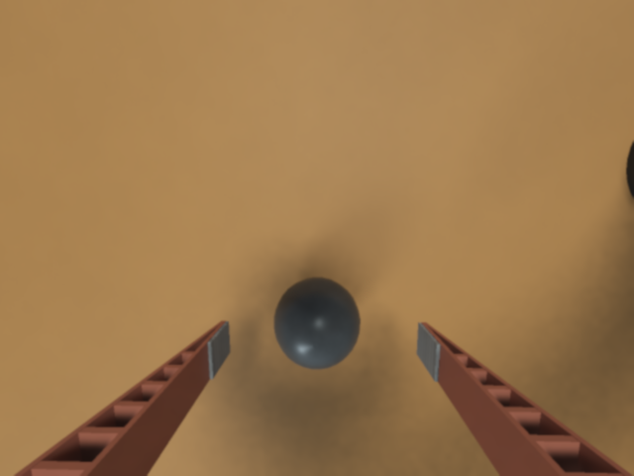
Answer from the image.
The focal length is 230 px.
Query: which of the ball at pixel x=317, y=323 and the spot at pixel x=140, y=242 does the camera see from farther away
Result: spot at pixel x=140, y=242
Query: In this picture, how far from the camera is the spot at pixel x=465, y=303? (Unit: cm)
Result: 17.9
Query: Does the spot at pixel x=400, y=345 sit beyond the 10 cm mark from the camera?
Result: Yes.
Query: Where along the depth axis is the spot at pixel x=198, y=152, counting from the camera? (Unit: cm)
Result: 17.0
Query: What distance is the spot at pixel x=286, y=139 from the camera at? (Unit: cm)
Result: 16.7
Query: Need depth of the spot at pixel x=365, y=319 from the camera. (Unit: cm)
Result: 18.3
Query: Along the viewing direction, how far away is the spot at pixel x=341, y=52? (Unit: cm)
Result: 15.8
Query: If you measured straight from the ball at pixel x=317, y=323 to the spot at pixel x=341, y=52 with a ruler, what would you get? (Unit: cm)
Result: 17.7
